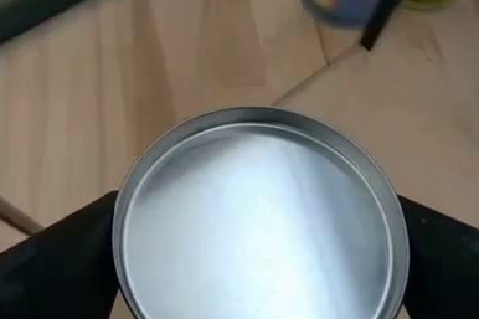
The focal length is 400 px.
Operator: Distance of the silver-topped can at (261, 233) from the lens?
[1] 32 centimeters
[2] 21 centimeters
[3] 9 centimeters
[4] 14 centimeters
Robot: [3]
